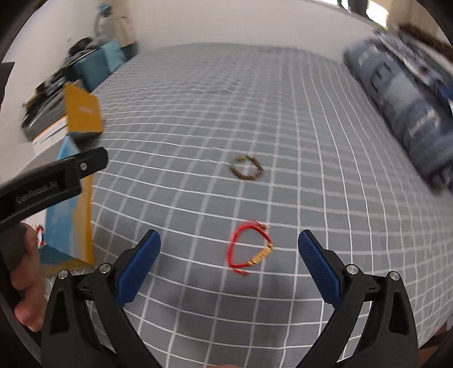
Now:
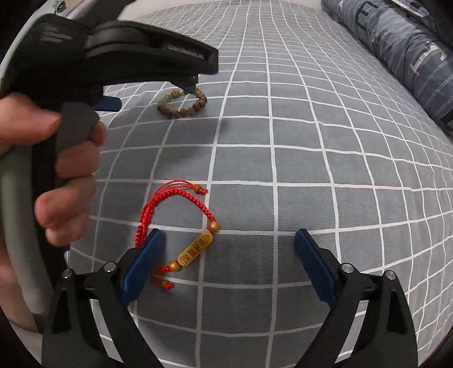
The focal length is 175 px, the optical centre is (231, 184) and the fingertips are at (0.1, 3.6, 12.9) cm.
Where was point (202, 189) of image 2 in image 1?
[264, 226]
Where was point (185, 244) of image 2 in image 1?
[255, 253]
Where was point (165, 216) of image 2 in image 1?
[244, 239]
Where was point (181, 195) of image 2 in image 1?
[254, 229]
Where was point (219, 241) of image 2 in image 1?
[272, 252]
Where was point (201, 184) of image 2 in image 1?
[264, 224]
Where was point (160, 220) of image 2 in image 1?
[242, 241]
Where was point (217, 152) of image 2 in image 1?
[271, 207]
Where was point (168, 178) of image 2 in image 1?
[244, 218]
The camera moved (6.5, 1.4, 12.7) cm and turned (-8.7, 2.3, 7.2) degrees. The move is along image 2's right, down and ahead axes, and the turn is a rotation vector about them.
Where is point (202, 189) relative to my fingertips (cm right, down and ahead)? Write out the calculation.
Same point in image 1: (264, 226)
Lens distortion: too large to triangulate
Depth by eye ~ 12.6 cm
Right of the camera = (x - centre x) * depth / focal length = (202 - 231) * 12.6 / 175 = -2.1 cm
Down from the camera = (y - centre y) * depth / focal length = (189 - 184) * 12.6 / 175 = 0.4 cm
From the fingertips = (right, down, depth) - fingertips = (-2.1, 0.4, 12.6) - (0.1, 3.6, 12.9) = (-2.2, -3.2, -0.3) cm
Is that point where the fingertips would close? no
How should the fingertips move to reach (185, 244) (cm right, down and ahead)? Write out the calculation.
Same point in image 1: (255, 253)
Lens distortion: too large to triangulate
Depth by eye ~ 11.1 cm
Right of the camera ~ -3.1 cm
Down from the camera ~ 4.1 cm
From the fingertips = (right, down, depth) - fingertips = (-3.1, 4.1, 11.1) - (0.1, 3.6, 12.9) = (-3.2, 0.5, -1.8) cm
Is that point where the fingertips would close? maybe
